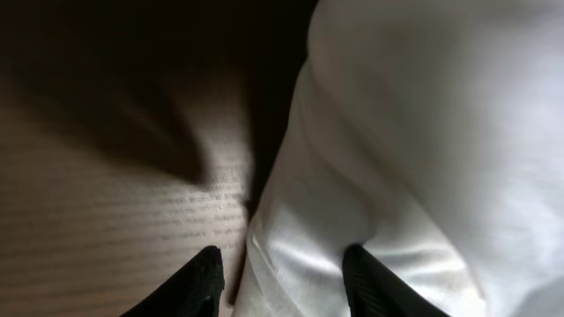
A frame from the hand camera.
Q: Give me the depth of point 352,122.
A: 0.100 metres
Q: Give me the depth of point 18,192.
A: 0.093 metres
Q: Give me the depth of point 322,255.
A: 0.113 metres
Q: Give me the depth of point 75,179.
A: 0.096 metres
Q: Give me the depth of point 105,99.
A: 0.087 metres
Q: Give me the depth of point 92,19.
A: 0.078 metres
